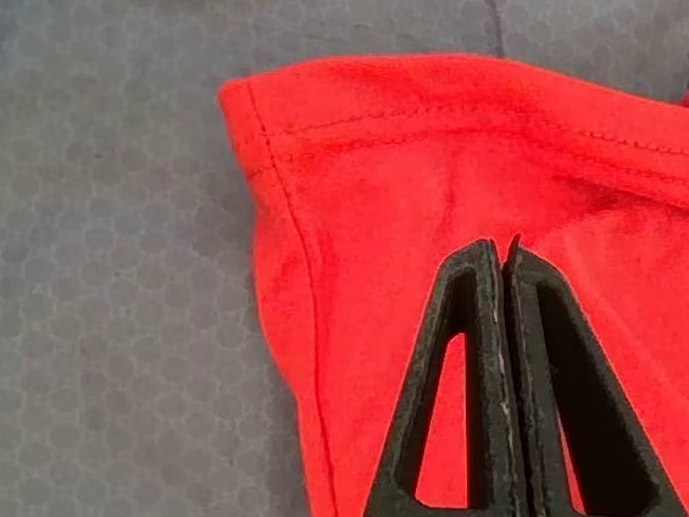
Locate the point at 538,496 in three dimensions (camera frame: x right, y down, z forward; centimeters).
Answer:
(2.1, 2.5, 8.2)

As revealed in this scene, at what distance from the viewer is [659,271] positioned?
0.207 meters

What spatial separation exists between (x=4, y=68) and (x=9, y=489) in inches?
4.09

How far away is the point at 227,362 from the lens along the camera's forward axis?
0.663 feet

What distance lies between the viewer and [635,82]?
22.5 centimetres

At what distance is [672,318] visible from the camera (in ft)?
0.671

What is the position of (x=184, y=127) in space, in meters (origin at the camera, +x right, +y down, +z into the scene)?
(-0.041, -0.034, 0.213)

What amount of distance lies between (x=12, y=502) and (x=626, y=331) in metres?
0.157

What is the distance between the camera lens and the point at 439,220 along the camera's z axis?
7.82 inches

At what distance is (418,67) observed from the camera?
0.647 feet

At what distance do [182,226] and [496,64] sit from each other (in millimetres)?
89

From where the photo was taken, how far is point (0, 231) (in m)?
0.204

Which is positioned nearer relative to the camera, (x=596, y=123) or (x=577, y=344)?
(x=577, y=344)

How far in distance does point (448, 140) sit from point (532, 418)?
0.121 meters

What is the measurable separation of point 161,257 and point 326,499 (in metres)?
0.073

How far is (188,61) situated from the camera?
21.6 centimetres

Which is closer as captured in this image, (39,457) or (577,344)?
(577,344)

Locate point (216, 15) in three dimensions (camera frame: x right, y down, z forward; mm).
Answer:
(-33, -64, 219)

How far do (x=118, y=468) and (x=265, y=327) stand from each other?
1.92 inches

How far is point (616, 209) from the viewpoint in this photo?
0.684ft

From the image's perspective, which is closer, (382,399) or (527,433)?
(527,433)
